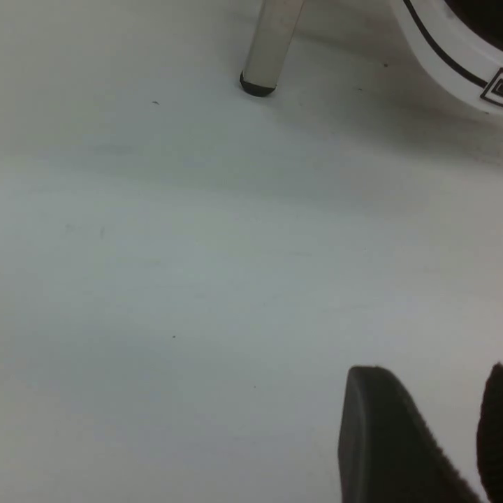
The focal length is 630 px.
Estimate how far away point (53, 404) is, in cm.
21.7
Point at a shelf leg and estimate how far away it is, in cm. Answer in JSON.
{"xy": [267, 42], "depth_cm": 35.1}
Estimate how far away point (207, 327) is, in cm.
25.5
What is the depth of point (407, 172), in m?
0.368
